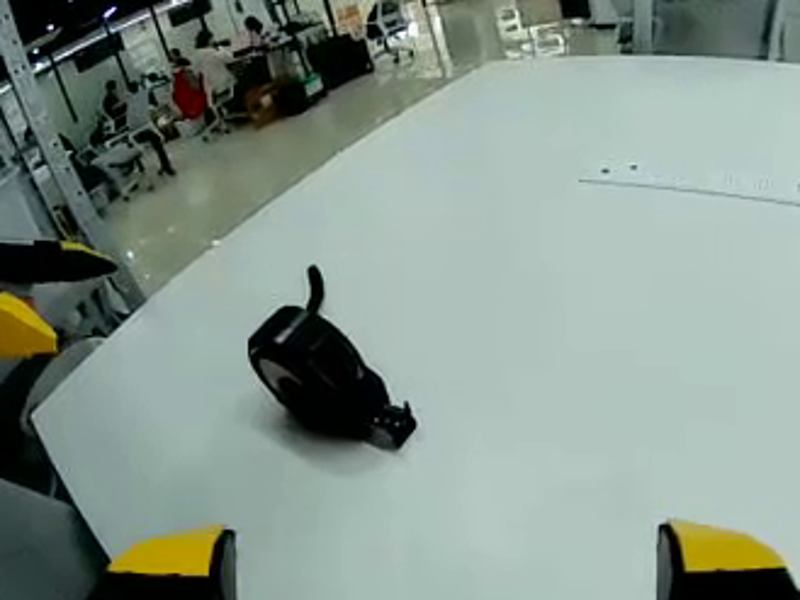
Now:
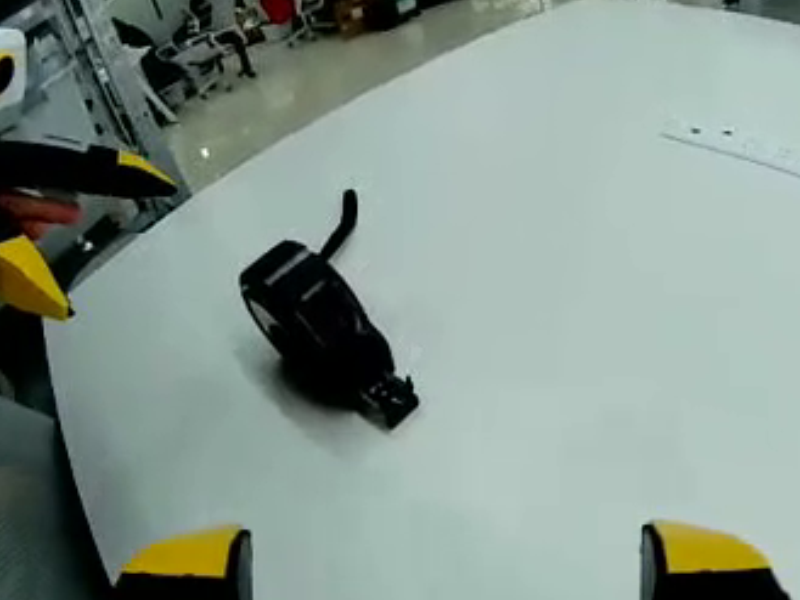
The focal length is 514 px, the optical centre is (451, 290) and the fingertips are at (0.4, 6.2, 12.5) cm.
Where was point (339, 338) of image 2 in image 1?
[345, 380]
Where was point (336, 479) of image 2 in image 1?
[351, 503]
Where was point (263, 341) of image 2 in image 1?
[269, 397]
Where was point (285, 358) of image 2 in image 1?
[290, 408]
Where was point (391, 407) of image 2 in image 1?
[395, 430]
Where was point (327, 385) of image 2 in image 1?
[336, 421]
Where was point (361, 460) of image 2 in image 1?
[374, 485]
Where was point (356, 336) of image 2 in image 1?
[357, 379]
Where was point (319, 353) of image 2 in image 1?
[330, 393]
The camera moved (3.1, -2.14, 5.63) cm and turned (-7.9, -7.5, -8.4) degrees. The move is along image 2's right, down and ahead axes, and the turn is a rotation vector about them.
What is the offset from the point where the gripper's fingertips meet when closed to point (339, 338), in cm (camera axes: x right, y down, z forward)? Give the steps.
In image 1: (345, 380)
Lens distortion: small
Without the rotation = (345, 380) rotated by (7.9, 7.5, 8.4) degrees = (408, 296)
Shift in x = 408 - 339 = 69 px
Pixels from centre = 408 - 451 = -43 px
Depth = (focal length * move right - pixels from centre * move ahead) / shift = (514 * 3.1 - (-43) * 5.63) / 69 = (1593.4 - (-242.09)) / 69 = 1835.49 / 69 = 26.6 cm
Right of the camera = (x - centre x) * depth / focal length = (339 - 451) * 26.6 / 514 = -5.8 cm
Down from the camera = (y - centre y) * depth / focal length = (338 - 290) * 26.6 / 514 = 2.5 cm
From the fingertips = (right, down, depth) - fingertips = (-5.8, 2.5, 26.6) - (0.4, 6.2, 12.5) = (-6.2, -3.7, 14.1) cm
If I closed now, would that point be between the fingertips? no
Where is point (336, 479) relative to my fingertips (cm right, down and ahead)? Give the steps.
In image 1: (351, 503)
Lens distortion: large, but it has little effect on this depth
Without the rotation = (351, 503) rotated by (7.9, 7.5, 8.4) degrees = (399, 410)
Shift in y = 410 - 479 = -69 px
Pixels from centre = 410 - 290 = 120 px
Depth = (focal length * move down - pixels from centre * move ahead) / shift = (514 * (-2.14) - 120 * 5.63) / (-69) = (-1099.96 - 675.6) / (-69) = -1775.56 / (-69) = 25.7 cm
Right of the camera ~ -6.1 cm
Down from the camera ~ 10.1 cm
From the fingertips = (right, down, depth) - fingertips = (-6.1, 10.1, 25.7) - (0.4, 6.2, 12.5) = (-6.5, 3.9, 13.2) cm
If I closed now, would that point be between the fingertips? no
